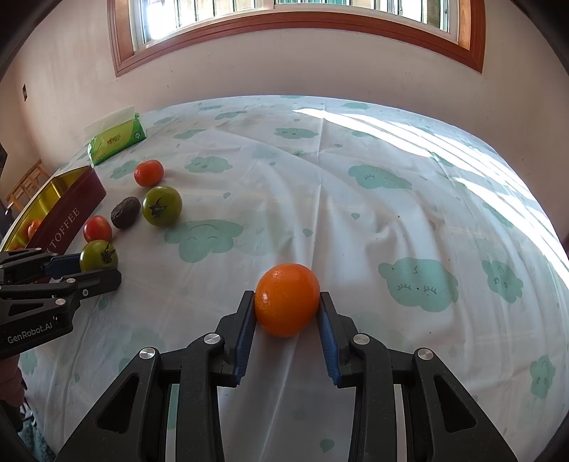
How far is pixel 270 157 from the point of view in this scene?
0.24 m

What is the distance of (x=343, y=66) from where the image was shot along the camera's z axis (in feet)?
1.73

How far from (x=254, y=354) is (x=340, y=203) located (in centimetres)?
13.9

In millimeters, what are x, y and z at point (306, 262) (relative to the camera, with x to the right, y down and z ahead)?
(14, 14, 148)

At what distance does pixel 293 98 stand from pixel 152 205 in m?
0.45

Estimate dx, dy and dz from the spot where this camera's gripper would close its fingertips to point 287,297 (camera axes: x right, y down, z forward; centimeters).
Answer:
(0.0, -1.0, -2.8)

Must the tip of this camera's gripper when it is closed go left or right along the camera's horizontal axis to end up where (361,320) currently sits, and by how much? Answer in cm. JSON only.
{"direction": "right", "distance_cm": 4.4}

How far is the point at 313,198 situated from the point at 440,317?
0.465ft

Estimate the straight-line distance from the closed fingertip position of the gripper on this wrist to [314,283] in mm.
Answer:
28

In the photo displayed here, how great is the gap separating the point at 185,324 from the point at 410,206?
0.21 meters

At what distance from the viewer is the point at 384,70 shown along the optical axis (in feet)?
1.63

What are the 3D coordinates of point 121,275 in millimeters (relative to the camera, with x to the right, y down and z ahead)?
(-137, 29, 144)

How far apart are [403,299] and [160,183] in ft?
0.89

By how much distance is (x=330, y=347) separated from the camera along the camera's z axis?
0.08 m

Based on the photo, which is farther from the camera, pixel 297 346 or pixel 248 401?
pixel 297 346

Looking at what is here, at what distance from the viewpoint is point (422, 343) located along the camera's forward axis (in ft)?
0.34

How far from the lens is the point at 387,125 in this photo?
0.33 metres

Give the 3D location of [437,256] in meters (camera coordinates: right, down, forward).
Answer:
(0.121, 0.012, 0.144)

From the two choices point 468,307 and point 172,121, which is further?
point 172,121

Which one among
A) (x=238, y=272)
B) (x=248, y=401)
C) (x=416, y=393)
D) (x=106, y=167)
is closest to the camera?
(x=416, y=393)

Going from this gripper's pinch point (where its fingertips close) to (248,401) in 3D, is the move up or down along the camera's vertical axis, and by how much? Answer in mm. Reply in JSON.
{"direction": "down", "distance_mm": 48}

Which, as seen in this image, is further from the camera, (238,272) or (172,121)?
(172,121)

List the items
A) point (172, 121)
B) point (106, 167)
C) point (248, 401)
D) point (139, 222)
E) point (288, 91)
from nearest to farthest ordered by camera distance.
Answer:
1. point (248, 401)
2. point (139, 222)
3. point (106, 167)
4. point (172, 121)
5. point (288, 91)

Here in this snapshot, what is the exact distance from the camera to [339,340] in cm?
7.7

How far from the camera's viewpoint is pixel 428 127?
35.7 centimetres

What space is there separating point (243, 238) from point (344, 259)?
0.08m

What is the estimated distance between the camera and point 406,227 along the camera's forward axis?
0.17m
